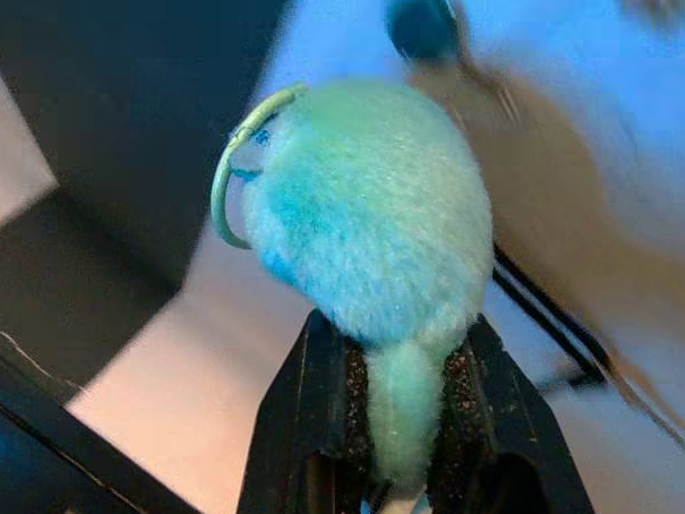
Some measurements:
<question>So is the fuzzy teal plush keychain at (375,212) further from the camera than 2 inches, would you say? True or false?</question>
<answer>true</answer>
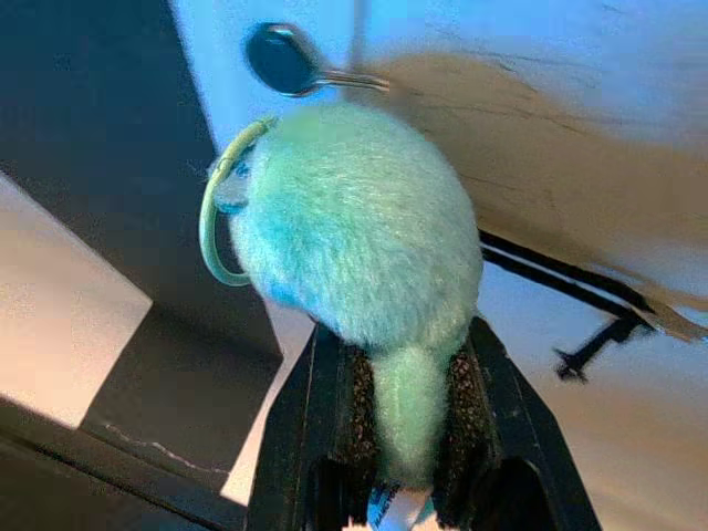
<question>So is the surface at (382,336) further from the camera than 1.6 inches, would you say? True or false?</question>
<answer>true</answer>
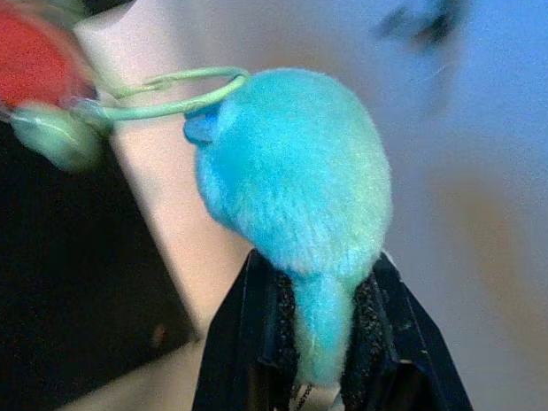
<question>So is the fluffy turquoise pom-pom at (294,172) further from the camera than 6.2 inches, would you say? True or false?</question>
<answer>false</answer>
